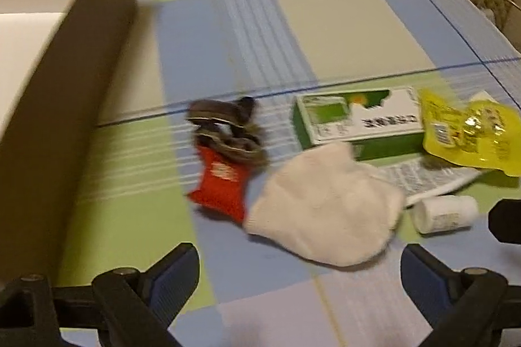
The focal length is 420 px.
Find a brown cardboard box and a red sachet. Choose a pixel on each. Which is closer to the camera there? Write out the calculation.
Brown cardboard box: pixel (0, 41), depth ≈ 36.0 cm
Red sachet: pixel (222, 183), depth ≈ 28.2 cm
Comparison: 28.2 < 36.0
Closer: red sachet
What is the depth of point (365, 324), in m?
0.259
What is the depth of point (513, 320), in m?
0.083
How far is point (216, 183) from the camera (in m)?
0.280
